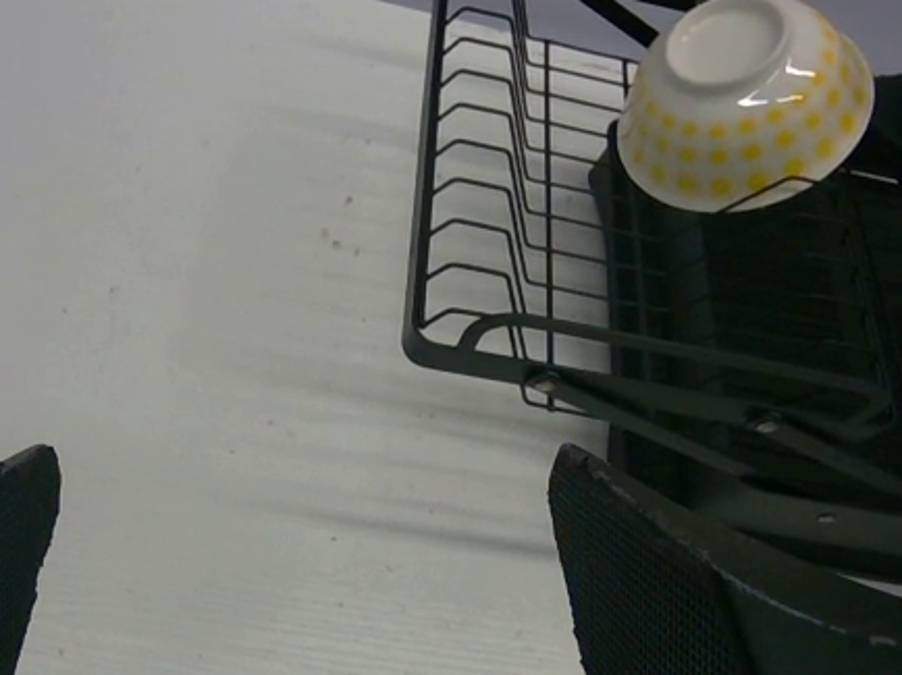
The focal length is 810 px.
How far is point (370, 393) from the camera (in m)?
0.479
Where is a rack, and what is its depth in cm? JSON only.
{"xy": [776, 395], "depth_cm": 33.6}
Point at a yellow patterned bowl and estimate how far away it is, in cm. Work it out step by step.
Pixel: (749, 102)
Edge pixels: (665, 33), (813, 181)
Size in pixels = sqrt((813 - 665)^2 + (181 - 33)^2) = 209 px
Actual size ≈ 10.3 cm
Depth = focal length * actual size / size in pixels = 810 * 10.3 / 209 = 39.9 cm
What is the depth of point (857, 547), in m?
0.417
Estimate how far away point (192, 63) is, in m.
0.573
